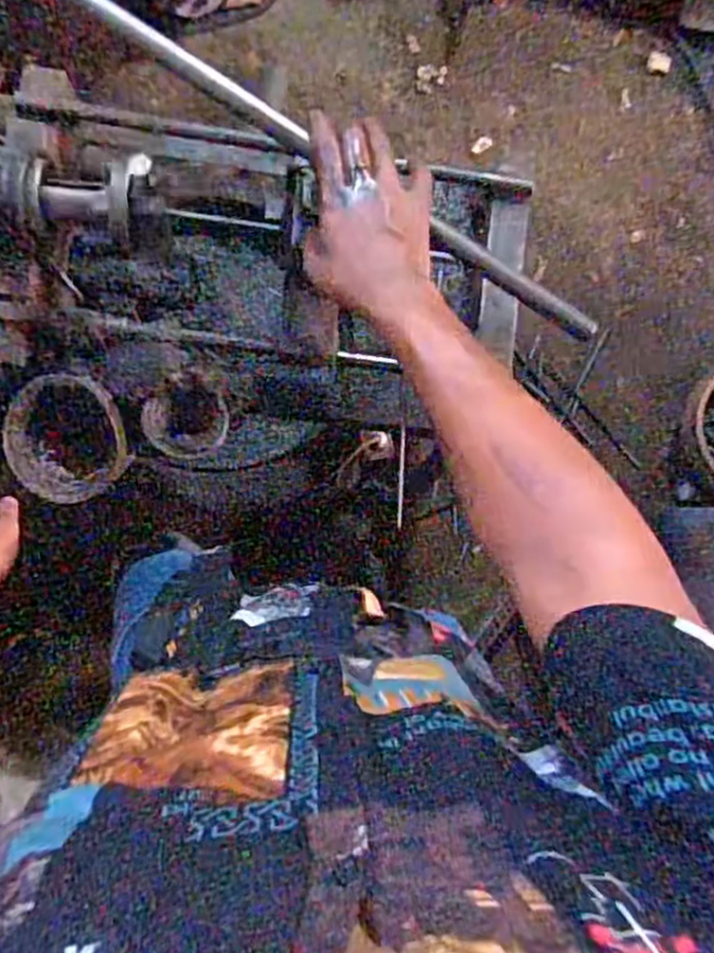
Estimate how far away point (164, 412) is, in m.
0.748
